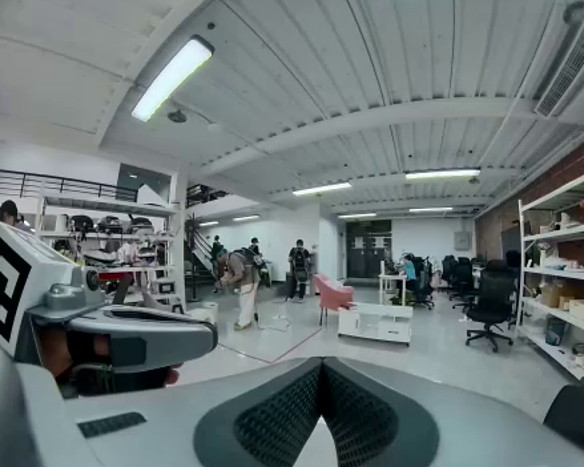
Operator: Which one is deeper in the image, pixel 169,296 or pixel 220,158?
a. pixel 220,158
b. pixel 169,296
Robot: a
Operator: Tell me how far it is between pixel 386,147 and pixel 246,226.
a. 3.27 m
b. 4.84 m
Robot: b
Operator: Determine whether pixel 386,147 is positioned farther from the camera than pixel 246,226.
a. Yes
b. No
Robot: b
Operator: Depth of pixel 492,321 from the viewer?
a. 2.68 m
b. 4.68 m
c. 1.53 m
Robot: c
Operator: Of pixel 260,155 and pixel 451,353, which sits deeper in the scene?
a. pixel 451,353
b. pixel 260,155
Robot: b
